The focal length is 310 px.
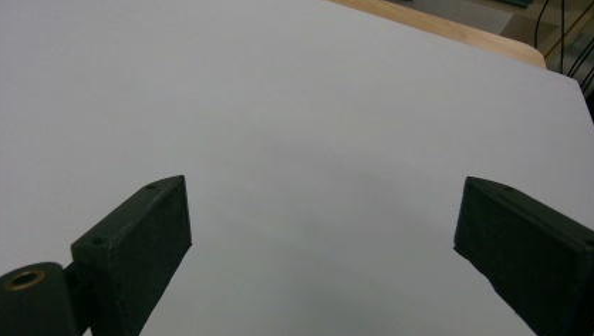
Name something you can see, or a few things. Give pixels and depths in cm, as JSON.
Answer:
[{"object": "bare mat", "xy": [279, 106], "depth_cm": 21.5}]

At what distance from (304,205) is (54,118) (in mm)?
159

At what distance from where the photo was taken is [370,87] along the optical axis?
24.2 cm

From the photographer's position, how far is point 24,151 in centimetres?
16.7

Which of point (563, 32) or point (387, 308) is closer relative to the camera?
point (387, 308)

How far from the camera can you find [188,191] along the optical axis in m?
0.17

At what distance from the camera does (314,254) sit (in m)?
0.15

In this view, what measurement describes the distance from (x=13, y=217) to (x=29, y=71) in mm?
116

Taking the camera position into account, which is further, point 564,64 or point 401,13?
point 564,64

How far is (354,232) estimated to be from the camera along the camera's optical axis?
16.2 centimetres

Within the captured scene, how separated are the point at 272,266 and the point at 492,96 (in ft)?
0.76

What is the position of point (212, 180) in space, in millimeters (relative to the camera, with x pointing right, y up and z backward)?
(-47, -7, -171)

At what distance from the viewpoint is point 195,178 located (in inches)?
6.71

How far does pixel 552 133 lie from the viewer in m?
0.23

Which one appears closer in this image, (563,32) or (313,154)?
(313,154)

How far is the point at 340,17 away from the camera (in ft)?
1.01

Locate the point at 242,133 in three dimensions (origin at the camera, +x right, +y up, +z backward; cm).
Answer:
(-3.5, 2.2, -19.5)

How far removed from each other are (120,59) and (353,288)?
223 millimetres
